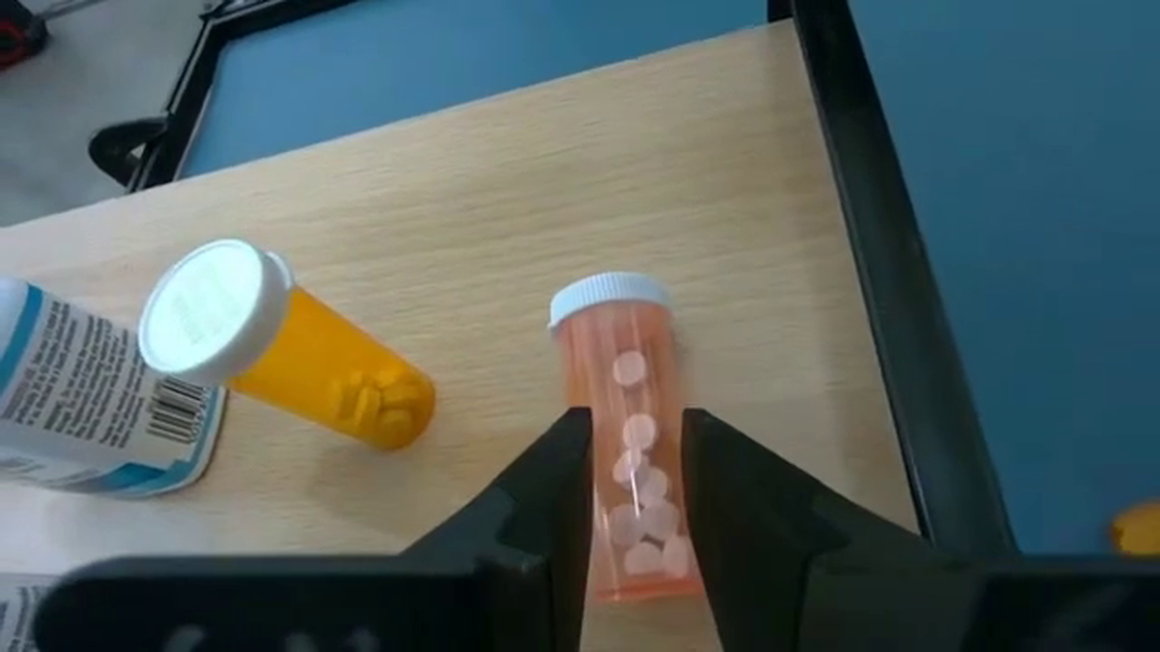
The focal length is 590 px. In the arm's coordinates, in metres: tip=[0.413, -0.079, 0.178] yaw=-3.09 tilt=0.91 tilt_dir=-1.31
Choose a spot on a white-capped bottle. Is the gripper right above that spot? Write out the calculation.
White-capped bottle: at (106, 424)
Going straight down, the gripper lands at: (646, 446)
Gap right in the picture ≈ -0.118 m
Gap up in the picture ≈ 0.009 m
Picture right, in the arm's axes = (cos(yaw), sin(yaw)) = (cos(-3.09), sin(-3.09)) = (-0.999, -0.052)
Picture up, in the arm's axes = (-sin(yaw), cos(yaw)) = (0.052, -0.999)
Move = gap right × picture right + gap up × picture up = -0.118 × (-0.999, -0.052) + 0.009 × (0.052, -0.999) = (0.118, -0.003) m
New position = tip + move = (0.413, -0.079) + (0.118, -0.003) = (0.531, -0.082) m
Distance to move = √(0.118² + (-0.003)²) = 0.118 m
Lined up (within 0.02 m)? 0.118 ≥ 0.02, so no
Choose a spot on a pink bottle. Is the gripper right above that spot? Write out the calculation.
Pink bottle: at (609, 308)
Going straight down, the gripper lands at: (646, 446)
Gap right in the picture ≈ -0.005 m
Gap up in the picture ≈ 0.027 m
Picture right, in the arm's axes = (cos(yaw), sin(yaw)) = (cos(-3.09), sin(-3.09)) = (-0.999, -0.052)
Picture up, in the arm's axes = (-sin(yaw), cos(yaw)) = (0.052, -0.999)
Move = gap right × picture right + gap up × picture up = -0.005 × (-0.999, -0.052) + 0.027 × (0.052, -0.999) = (0.006, -0.027) m
New position = tip + move = (0.413, -0.079) + (0.006, -0.027) = (0.419, -0.106) m
Distance to move = √(0.006² + (-0.027)²) = 0.028 m
Lined up (within 0.02 m)? 0.028 ≥ 0.02, so no
